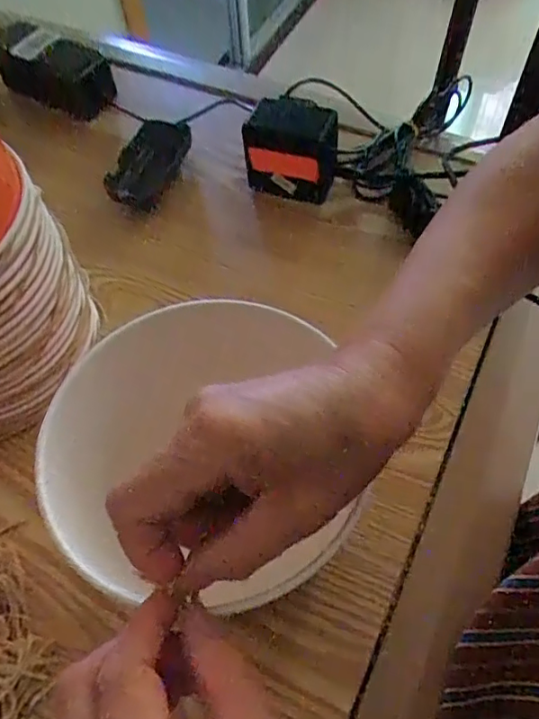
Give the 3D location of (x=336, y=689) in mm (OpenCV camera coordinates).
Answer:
(40, 197, 325)

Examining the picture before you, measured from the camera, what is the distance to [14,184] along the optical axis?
1.171ft

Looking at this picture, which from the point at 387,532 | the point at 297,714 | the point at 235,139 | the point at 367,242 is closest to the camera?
the point at 297,714

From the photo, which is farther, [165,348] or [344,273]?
[344,273]

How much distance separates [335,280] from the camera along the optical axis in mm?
516

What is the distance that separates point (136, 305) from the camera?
49.1cm

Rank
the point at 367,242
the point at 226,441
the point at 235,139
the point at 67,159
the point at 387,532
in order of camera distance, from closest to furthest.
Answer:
1. the point at 226,441
2. the point at 387,532
3. the point at 367,242
4. the point at 235,139
5. the point at 67,159

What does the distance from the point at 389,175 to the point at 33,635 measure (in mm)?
455

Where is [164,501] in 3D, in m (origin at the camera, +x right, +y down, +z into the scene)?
(-0.038, 0.052, 0.204)

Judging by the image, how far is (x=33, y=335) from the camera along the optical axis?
0.377 m

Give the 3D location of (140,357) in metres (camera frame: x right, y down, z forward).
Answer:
(-0.071, -0.001, 0.315)

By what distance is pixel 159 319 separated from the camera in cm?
31.5

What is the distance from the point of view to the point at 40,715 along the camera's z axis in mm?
324

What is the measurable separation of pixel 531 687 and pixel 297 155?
0.437 metres

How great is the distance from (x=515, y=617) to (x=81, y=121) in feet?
2.075

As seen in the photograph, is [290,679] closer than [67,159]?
Yes

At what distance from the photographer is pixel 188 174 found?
1.888 feet

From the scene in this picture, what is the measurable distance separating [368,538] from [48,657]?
213 millimetres

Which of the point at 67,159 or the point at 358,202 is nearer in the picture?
the point at 358,202

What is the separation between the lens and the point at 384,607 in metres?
0.347

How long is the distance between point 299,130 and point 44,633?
0.431 m

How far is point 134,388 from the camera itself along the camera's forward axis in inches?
12.40

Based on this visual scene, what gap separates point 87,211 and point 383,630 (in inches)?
23.30
